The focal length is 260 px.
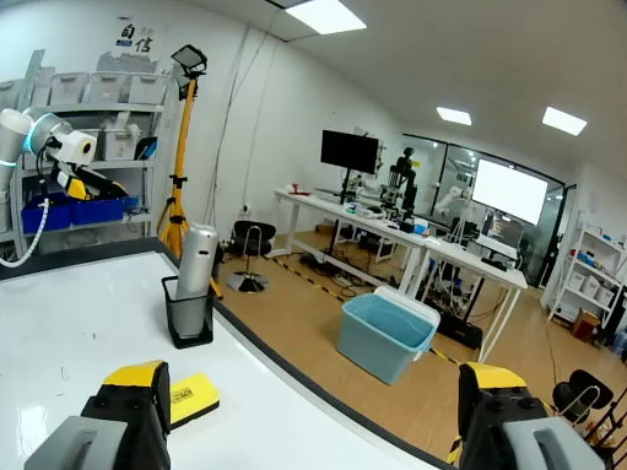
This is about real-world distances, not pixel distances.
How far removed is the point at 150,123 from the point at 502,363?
360.7 centimetres

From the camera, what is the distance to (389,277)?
293.1 centimetres

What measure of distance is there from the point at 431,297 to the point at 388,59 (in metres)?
2.928

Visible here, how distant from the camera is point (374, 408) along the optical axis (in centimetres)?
111.5

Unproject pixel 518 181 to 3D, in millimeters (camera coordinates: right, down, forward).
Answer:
(1545, -446, 1479)

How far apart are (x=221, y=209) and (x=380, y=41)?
2.670 m

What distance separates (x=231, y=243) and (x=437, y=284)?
232.8cm

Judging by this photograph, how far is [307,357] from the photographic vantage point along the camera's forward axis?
144.2cm

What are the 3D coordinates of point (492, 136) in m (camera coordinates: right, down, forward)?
(3.556, -2.046, 4.004)

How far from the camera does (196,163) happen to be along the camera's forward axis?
2.410 m

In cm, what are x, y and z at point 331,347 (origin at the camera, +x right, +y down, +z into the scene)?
(12.0, 73.1, 156.7)

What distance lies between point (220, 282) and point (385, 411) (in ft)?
5.443

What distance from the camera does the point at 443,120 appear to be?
14.403 ft

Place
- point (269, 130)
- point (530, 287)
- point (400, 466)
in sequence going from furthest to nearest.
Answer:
point (530, 287)
point (269, 130)
point (400, 466)

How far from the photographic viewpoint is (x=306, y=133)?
3.434 m

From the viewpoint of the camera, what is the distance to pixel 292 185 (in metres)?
2.590

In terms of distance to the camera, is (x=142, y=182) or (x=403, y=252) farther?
(x=403, y=252)

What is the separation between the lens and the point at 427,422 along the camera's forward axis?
1.014 metres

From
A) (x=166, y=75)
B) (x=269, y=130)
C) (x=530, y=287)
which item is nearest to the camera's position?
(x=166, y=75)

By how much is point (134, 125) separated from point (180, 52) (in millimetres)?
590

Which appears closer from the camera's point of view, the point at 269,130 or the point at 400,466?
the point at 400,466

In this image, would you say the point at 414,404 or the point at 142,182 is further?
the point at 142,182

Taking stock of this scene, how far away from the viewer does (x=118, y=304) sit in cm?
40.3
